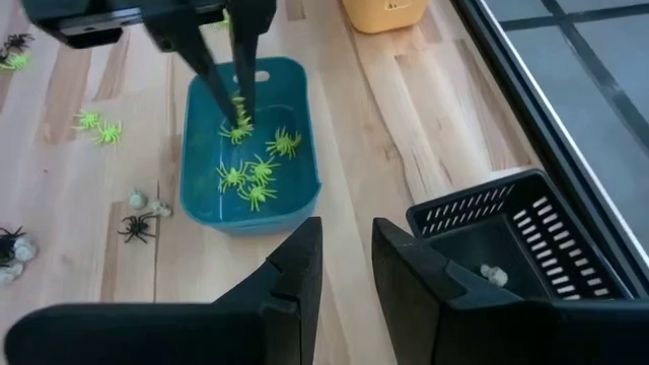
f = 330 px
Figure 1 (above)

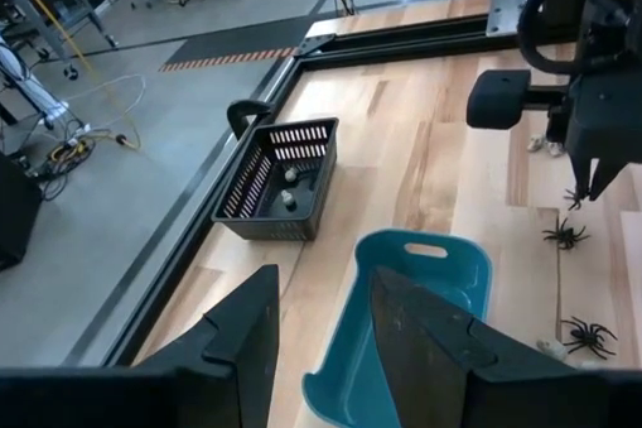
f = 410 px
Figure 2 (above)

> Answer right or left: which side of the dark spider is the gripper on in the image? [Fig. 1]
right
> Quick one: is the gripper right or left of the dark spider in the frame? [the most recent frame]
left
